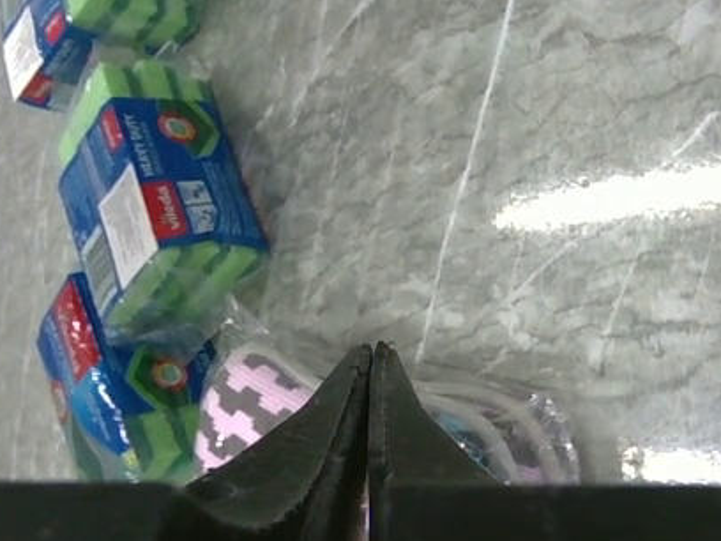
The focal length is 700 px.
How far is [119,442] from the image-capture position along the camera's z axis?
0.335m

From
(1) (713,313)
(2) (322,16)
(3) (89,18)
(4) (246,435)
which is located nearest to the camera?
(1) (713,313)

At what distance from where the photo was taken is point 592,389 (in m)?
0.229

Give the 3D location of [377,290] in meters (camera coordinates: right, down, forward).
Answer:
(0.008, 0.009, 0.302)

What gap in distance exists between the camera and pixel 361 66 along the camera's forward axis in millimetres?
307

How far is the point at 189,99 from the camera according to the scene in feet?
1.226

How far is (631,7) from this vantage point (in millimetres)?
218

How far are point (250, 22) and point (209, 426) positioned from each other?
20.8cm

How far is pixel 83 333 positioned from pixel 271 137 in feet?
0.457

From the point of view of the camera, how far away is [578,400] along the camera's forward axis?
0.233m

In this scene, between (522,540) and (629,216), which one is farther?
(629,216)

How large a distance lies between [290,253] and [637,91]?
7.20 inches

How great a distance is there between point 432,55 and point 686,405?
0.162m

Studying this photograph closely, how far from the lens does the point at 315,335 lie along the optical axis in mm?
332

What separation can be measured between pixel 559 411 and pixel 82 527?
22.4cm

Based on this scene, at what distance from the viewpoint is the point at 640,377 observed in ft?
0.712

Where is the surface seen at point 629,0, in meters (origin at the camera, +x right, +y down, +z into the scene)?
(0.087, -0.087, 0.218)

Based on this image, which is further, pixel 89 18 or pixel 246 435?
pixel 89 18

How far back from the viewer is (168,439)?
0.343 meters

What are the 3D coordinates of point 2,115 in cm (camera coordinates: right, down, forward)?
(-32.4, -14.0, 64.4)

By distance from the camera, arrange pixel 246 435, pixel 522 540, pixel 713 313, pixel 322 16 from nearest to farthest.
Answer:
pixel 522 540 < pixel 713 313 < pixel 246 435 < pixel 322 16

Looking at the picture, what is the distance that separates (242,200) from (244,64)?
75mm

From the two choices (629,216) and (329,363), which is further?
(329,363)
